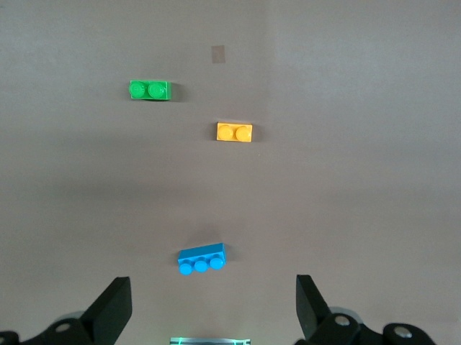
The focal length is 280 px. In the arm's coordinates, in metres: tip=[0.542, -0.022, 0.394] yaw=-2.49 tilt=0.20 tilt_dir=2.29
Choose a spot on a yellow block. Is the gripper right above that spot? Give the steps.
Yellow block: at (229, 132)
Going straight down, the gripper lands at: (224, 150)
Offset right in the picture ≈ 0.011 m
Offset up in the picture ≈ 0.038 m
Picture right, in the arm's axes = (cos(yaw), sin(yaw)) = (cos(-2.49), sin(-2.49)) = (-0.795, -0.606)
Picture up, in the arm's axes = (-sin(yaw), cos(yaw)) = (0.606, -0.795)
Move = offset right · picture right + offset up · picture up = 0.011 · (-0.795, -0.606) + 0.038 · (0.606, -0.795) = (0.014, -0.037) m
Target = tip + move = (0.542, -0.022) + (0.014, -0.037) = (0.556, -0.059) m
Length of the move = √(0.014² + (-0.037)²) = 0.040 m
Lined up (within 0.02 m)? 0.040 ≥ 0.02, so no
